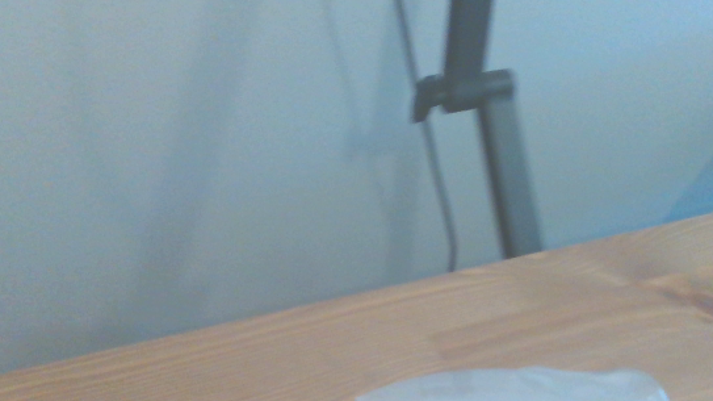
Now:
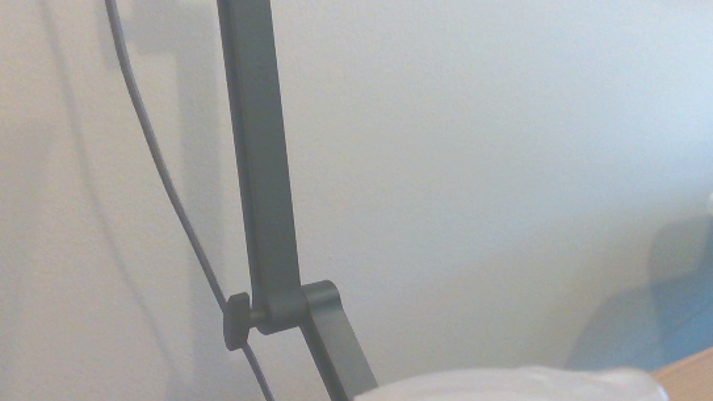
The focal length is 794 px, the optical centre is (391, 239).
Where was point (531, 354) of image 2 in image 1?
[675, 149]
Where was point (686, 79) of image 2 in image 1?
out of view
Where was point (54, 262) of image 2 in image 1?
[269, 24]
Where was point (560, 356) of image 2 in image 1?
[703, 155]
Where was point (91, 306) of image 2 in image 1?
[294, 64]
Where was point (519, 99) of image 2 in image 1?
out of view
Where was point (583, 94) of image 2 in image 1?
out of view
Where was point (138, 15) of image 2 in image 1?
out of view
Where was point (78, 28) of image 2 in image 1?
out of view
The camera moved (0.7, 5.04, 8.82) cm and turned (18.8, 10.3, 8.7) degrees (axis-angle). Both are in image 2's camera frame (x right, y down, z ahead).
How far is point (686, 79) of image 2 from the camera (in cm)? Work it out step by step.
Match in image 1: out of view, so can't triangulate
Depth by eye ≈ 96.1 cm
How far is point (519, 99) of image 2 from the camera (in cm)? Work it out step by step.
Match in image 1: out of view, so can't triangulate
Depth by eye ≈ 80.3 cm
